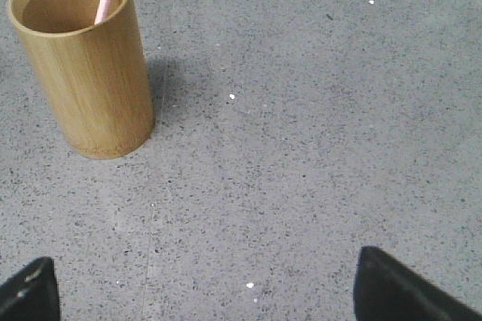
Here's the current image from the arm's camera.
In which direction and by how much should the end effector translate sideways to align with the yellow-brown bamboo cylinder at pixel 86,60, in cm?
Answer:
7.9 cm left.
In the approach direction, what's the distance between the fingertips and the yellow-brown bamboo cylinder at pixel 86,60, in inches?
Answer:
7.9 in.
